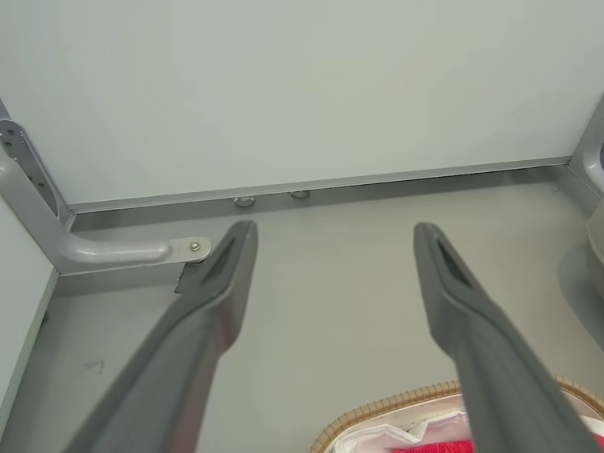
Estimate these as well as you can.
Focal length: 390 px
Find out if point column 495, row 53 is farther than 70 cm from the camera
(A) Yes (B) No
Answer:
B
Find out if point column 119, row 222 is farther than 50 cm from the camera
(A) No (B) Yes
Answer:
B
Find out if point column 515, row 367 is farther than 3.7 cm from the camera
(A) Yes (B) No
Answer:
A
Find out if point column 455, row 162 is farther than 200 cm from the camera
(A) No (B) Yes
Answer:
A
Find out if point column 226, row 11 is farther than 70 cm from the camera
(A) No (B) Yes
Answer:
A
